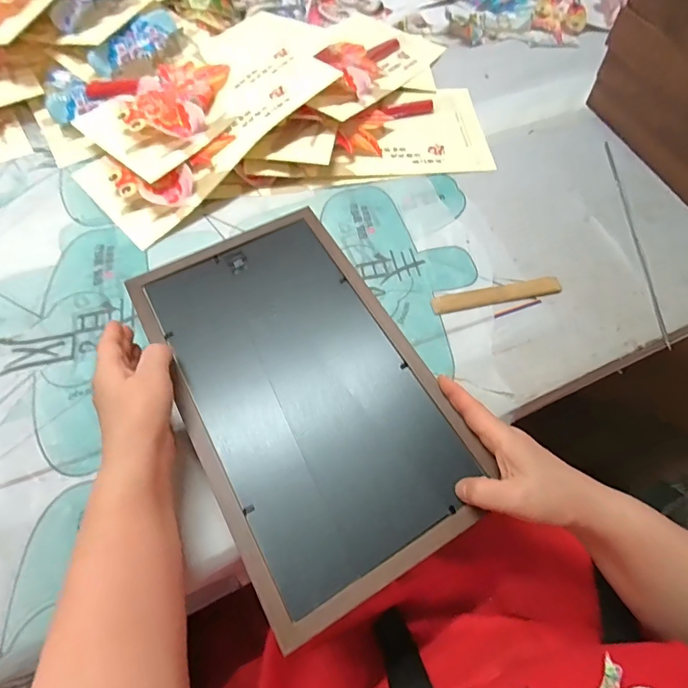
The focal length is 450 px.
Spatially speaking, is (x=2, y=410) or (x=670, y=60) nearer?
(x=2, y=410)

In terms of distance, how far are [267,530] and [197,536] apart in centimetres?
8.0

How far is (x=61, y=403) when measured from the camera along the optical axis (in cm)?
43.7

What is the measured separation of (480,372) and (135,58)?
2.032 ft

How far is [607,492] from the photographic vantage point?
12.37 inches

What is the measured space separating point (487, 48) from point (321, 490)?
749mm

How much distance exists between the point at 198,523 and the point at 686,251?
0.595m

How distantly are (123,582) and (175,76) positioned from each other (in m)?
0.587

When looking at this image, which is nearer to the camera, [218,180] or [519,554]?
[519,554]

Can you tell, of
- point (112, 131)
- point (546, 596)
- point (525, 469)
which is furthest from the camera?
point (112, 131)

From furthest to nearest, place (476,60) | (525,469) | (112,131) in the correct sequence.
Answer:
1. (476,60)
2. (112,131)
3. (525,469)

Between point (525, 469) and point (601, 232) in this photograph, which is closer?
point (525, 469)

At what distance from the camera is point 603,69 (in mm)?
592

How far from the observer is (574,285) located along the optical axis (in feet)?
1.575

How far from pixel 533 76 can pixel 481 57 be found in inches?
3.50

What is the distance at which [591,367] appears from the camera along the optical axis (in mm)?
436

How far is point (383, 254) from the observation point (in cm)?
51.2

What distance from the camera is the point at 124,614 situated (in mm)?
272

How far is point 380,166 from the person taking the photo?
1.904 ft

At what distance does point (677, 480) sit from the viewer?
3.356ft

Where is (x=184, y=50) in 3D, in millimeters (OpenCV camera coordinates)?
(-227, -424, 665)

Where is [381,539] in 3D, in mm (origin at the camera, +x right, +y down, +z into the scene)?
(30, 147, 336)

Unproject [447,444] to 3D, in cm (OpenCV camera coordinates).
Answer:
(8.5, 8.2, 35.8)
